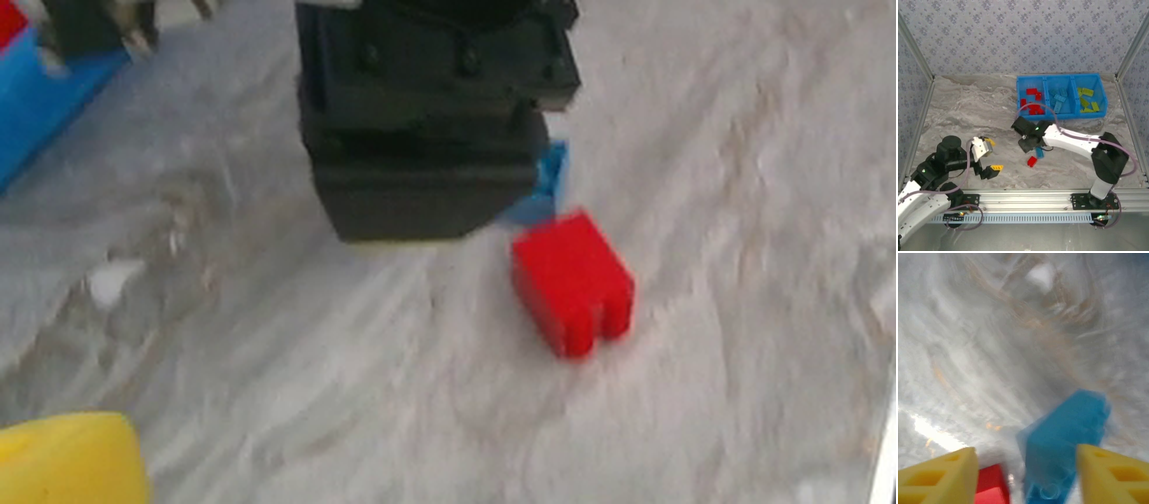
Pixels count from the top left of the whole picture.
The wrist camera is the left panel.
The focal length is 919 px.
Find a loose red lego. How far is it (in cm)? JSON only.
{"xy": [570, 283], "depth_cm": 32.6}
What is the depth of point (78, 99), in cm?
38.9
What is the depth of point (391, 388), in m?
0.33
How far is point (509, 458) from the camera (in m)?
0.32
